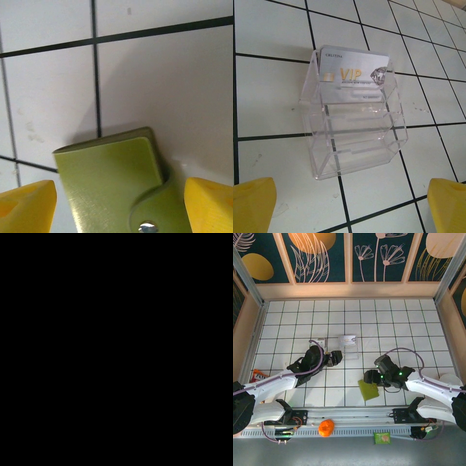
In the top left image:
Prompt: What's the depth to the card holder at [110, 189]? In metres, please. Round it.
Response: 0.11

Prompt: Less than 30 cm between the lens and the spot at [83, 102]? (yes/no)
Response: Yes

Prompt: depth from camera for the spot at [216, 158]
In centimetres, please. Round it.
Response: 10

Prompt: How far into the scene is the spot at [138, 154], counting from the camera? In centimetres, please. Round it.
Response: 11

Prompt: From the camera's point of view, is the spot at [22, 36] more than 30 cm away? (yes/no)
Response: No

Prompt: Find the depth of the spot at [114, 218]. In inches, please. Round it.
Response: 5

